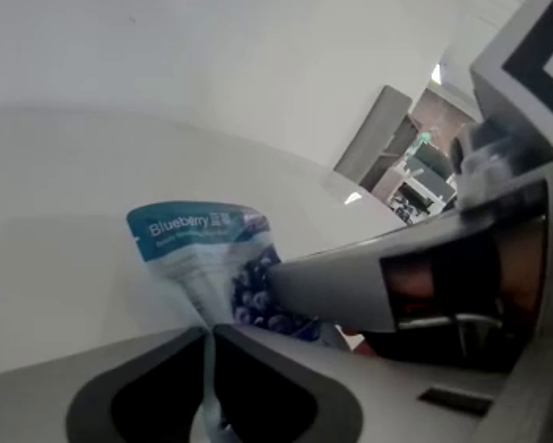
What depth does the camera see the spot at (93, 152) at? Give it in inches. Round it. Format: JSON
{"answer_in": 7}
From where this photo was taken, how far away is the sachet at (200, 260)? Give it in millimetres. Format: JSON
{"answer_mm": 123}
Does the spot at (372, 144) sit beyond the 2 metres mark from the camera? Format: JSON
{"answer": false}
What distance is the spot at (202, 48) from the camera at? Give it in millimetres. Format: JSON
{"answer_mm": 299}
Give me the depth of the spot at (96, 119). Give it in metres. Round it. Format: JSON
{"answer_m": 0.22}
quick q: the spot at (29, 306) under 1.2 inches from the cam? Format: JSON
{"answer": false}
